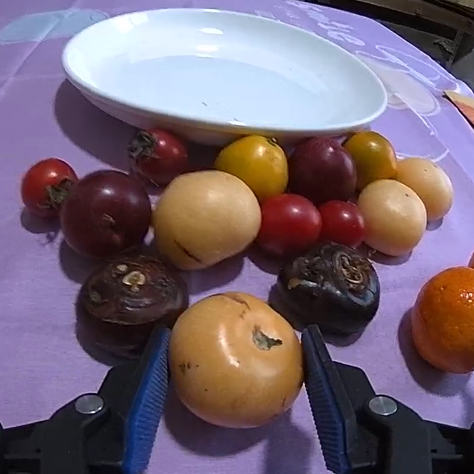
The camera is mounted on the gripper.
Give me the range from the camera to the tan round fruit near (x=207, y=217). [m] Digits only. 0.139
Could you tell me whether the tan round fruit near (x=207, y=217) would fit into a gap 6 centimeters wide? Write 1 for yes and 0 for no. 1
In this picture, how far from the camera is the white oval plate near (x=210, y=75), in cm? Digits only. 29.2
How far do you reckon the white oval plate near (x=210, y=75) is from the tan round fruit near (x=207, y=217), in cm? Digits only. 20.1
